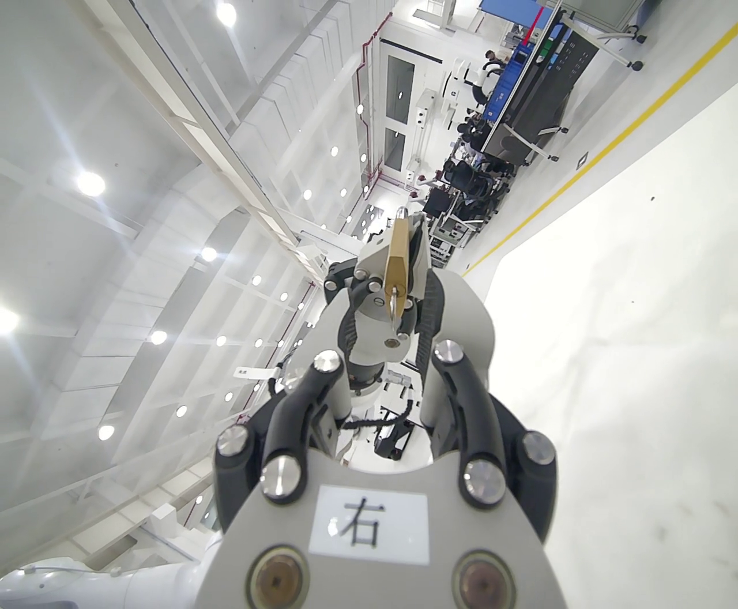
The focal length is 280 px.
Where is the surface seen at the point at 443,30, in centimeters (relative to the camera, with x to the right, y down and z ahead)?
(146.5, -492.0, 507.0)

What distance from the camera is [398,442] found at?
14.133 ft

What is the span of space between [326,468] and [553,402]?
34.7 cm

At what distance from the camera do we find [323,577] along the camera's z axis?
0.051 m

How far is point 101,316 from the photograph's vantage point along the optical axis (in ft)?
10.843

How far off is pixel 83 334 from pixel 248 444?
4.900 meters

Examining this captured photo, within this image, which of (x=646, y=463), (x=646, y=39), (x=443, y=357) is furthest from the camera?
(x=646, y=39)

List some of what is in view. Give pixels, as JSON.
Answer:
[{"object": "key", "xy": [392, 308]}]

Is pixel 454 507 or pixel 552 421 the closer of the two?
pixel 454 507

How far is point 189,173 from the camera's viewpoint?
3.878 meters

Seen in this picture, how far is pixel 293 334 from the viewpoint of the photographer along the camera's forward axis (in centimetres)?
744.3

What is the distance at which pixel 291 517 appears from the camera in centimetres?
6.1

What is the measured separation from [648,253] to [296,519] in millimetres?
373

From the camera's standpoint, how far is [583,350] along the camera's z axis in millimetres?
300

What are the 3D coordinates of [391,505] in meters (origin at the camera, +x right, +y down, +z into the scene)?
(0.006, 0.052, 0.062)

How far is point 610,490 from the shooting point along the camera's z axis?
202 mm

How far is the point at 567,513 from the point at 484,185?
17.233ft

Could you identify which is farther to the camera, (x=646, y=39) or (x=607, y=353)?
(x=646, y=39)
